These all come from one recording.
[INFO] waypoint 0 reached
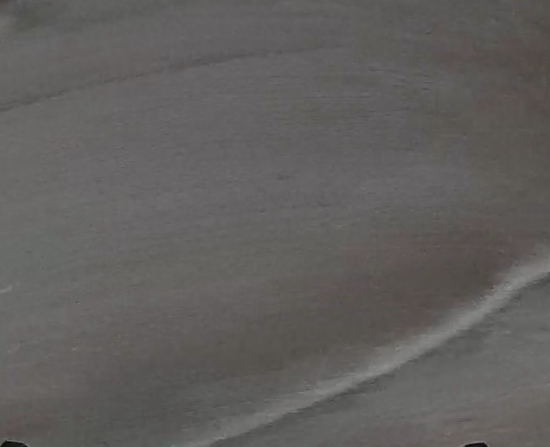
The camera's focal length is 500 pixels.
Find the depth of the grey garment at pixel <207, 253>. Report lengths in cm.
15.9
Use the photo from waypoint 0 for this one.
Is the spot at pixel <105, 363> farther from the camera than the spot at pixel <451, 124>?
no
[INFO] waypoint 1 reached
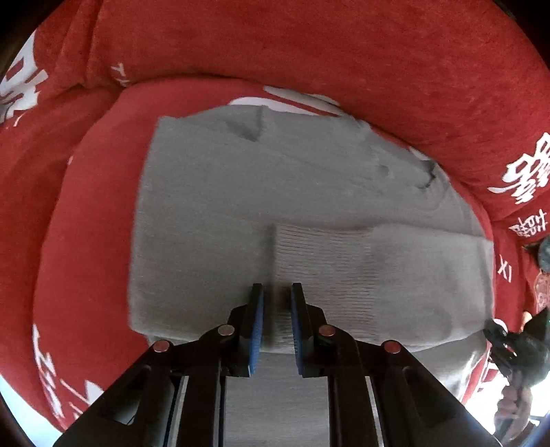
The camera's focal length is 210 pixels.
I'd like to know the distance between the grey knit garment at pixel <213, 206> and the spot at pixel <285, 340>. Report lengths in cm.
9.7
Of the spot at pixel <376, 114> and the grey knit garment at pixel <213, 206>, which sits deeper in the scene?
spot at pixel <376, 114>
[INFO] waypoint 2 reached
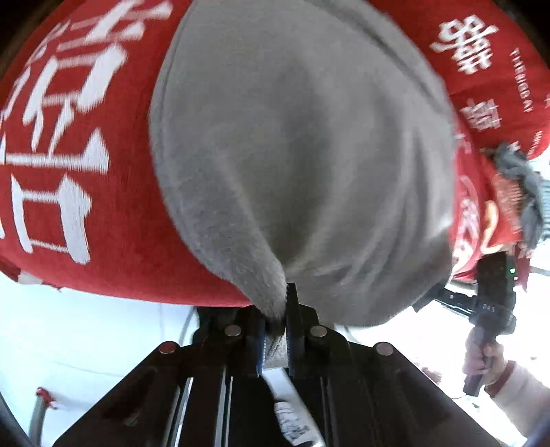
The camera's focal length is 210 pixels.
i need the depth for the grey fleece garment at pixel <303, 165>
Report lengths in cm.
13.1
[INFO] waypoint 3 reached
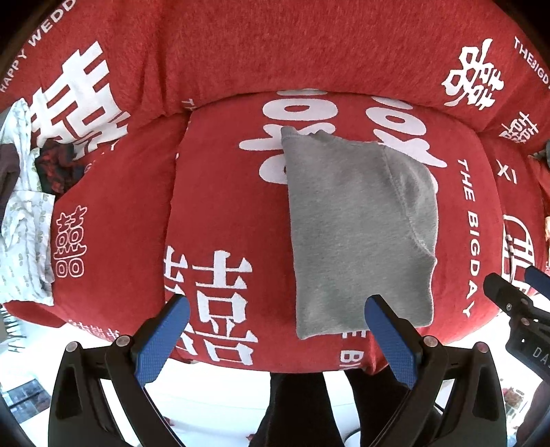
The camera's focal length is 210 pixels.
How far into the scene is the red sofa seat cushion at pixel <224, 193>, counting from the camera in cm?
33.7
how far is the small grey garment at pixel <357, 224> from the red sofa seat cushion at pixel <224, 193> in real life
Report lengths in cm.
21.4
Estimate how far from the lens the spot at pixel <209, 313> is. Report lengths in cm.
31.5
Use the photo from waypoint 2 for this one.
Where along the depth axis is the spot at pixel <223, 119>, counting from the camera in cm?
11.1
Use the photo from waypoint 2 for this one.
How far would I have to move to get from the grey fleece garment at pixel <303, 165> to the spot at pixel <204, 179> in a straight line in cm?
6.2
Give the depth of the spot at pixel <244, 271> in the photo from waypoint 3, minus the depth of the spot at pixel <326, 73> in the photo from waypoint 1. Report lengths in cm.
16.3
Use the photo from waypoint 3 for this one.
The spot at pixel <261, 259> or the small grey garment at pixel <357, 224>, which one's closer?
small grey garment at pixel <357, 224>
